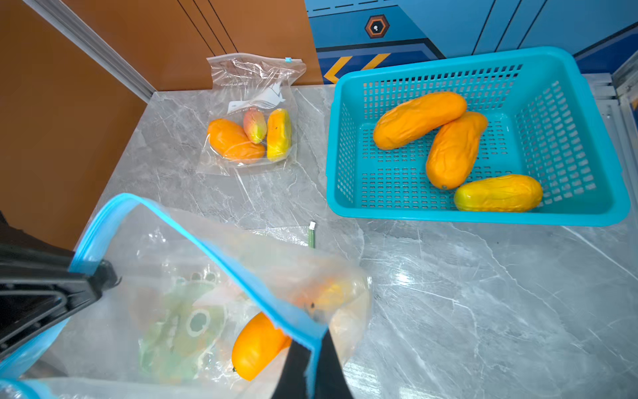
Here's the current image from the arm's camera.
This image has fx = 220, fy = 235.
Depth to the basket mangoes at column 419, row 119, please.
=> about 39 cm
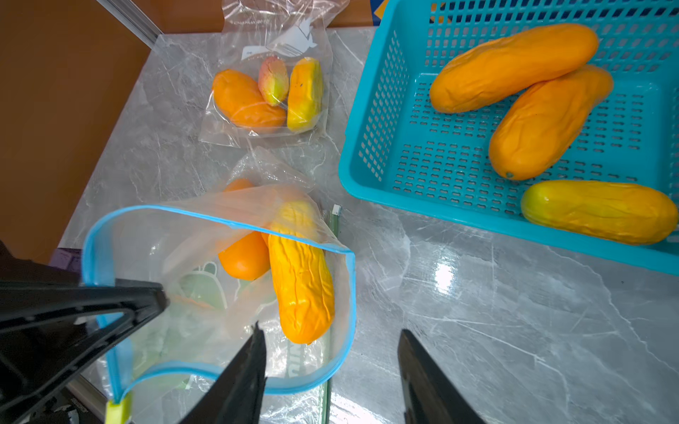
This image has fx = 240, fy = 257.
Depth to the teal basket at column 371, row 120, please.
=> about 28 cm
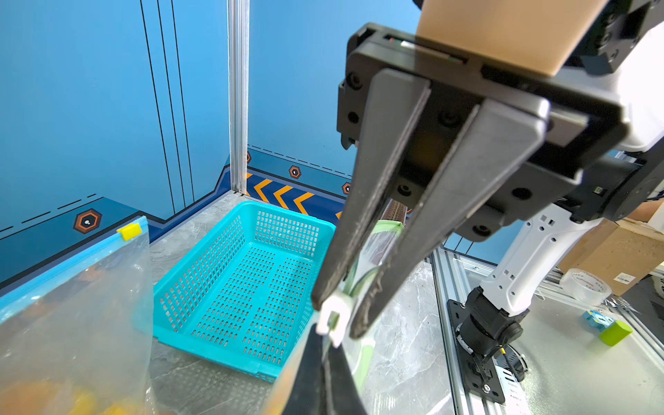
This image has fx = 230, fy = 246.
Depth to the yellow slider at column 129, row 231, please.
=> about 20 cm
